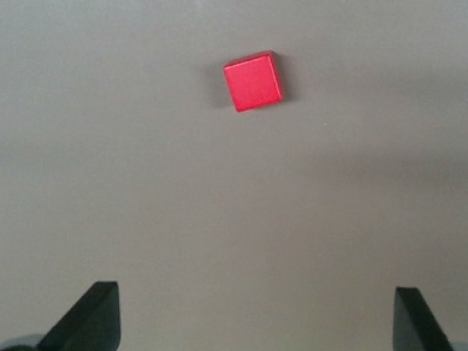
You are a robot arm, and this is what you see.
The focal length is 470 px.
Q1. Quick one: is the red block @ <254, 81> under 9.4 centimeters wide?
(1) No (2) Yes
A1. (2)

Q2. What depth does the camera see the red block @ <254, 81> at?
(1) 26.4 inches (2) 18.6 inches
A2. (2)

